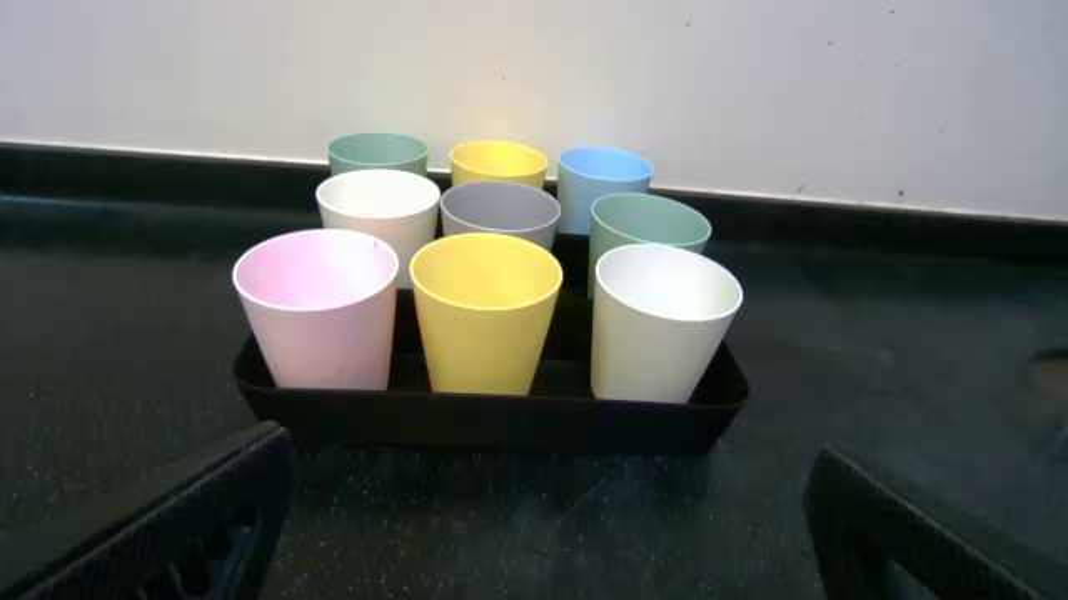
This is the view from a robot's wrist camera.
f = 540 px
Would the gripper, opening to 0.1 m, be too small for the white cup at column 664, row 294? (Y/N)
N
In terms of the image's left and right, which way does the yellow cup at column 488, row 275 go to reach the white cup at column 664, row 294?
Right
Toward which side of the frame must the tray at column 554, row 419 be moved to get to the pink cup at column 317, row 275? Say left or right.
Left
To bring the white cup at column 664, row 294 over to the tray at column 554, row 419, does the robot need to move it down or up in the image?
Down
